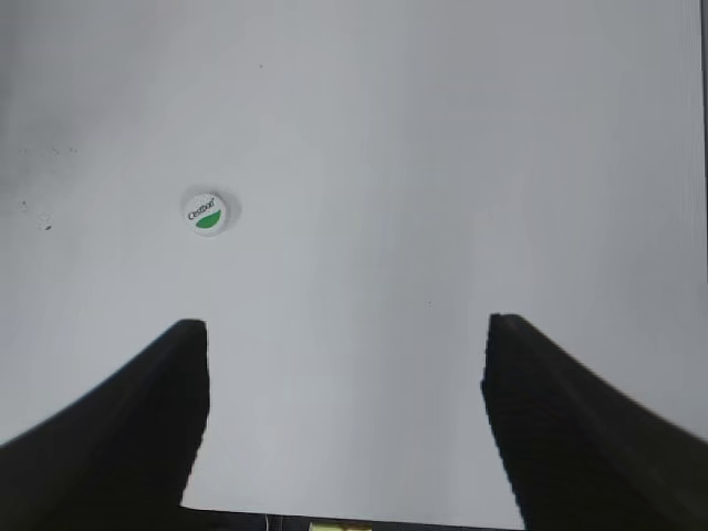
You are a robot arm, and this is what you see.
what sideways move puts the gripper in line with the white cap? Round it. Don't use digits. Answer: left by ten centimetres
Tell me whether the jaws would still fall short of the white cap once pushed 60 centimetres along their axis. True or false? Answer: false
